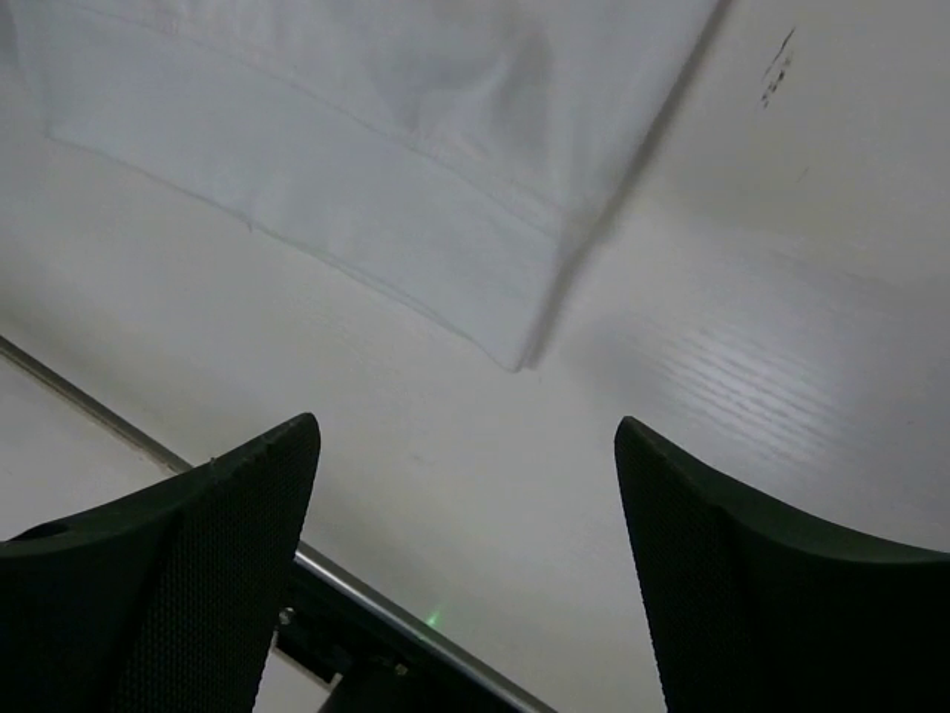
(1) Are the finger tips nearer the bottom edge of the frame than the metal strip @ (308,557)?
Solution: No.
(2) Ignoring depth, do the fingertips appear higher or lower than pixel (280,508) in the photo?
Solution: Higher.
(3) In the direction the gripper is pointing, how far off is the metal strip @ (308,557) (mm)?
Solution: Around 58 millimetres.
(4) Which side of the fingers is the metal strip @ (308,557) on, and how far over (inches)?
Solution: Left by 4.4 inches.
